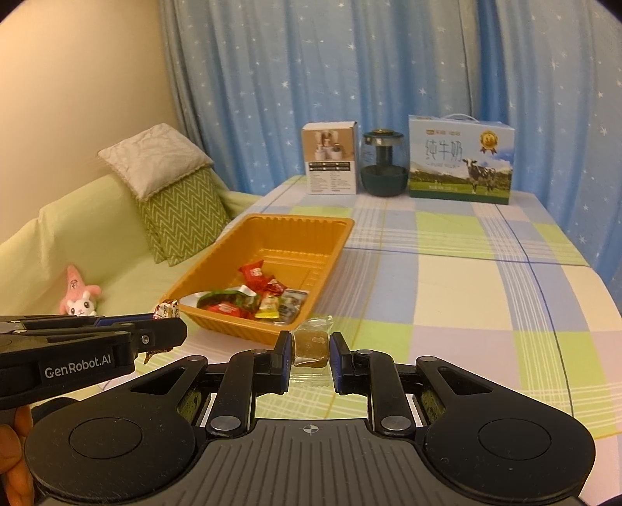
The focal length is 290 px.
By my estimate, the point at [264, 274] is 50.2 cm from the camera.
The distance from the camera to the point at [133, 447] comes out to 4.3 cm.
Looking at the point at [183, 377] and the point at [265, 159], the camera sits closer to the point at [183, 377].
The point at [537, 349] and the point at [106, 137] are 176.8 cm apart.
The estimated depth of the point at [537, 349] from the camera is 28.5 cm.
